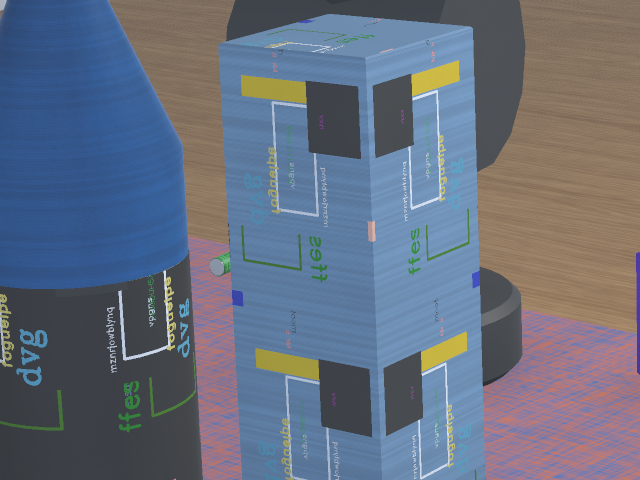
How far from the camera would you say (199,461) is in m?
0.823

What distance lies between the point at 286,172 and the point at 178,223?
0.443 ft

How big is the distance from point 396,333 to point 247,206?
7.6cm

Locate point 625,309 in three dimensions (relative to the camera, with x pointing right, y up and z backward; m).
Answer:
(0.449, -0.102, -3.575)

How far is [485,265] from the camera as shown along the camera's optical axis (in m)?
3.835

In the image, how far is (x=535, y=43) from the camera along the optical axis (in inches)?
220.96

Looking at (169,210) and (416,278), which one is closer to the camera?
(169,210)

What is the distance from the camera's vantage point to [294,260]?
93.1 centimetres

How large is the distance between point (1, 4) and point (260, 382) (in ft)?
18.128

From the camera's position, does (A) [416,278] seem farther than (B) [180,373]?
Yes

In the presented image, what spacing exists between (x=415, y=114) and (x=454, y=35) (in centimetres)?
3.7

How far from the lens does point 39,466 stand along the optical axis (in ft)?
2.594

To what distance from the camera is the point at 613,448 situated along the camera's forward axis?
1040 millimetres

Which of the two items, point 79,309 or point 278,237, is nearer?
point 79,309

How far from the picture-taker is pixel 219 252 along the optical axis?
1372 mm

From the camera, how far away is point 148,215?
0.779m

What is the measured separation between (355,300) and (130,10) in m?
5.435

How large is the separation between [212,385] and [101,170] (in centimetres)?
39.0

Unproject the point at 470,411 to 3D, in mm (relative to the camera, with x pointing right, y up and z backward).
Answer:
(60, -69, -974)

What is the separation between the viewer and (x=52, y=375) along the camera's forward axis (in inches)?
30.74

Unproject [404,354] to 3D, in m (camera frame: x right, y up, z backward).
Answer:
(0.032, -0.044, -0.931)
